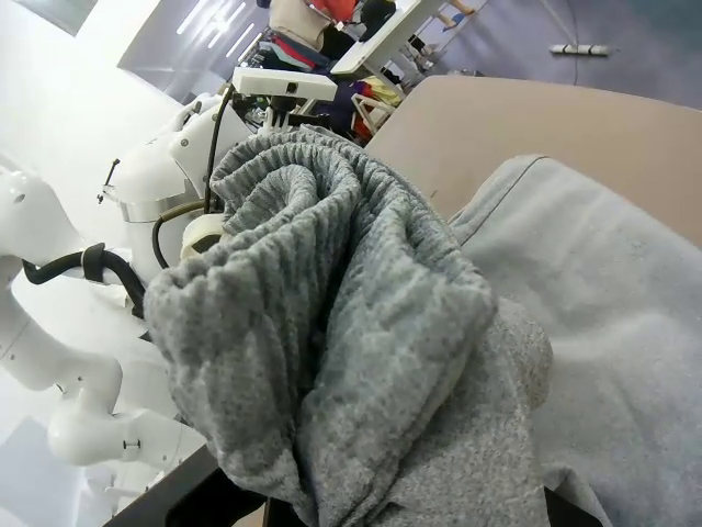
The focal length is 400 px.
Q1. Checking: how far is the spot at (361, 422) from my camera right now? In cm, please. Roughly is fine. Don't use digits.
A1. nine centimetres

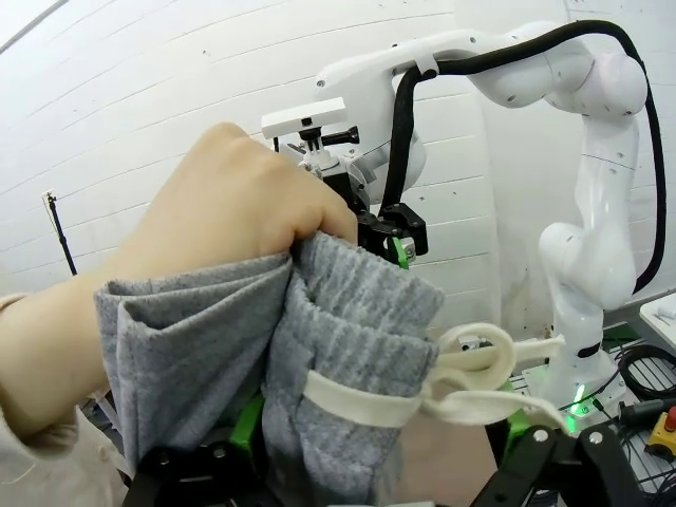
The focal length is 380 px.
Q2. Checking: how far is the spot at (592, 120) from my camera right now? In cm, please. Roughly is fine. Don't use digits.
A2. fifty-three centimetres

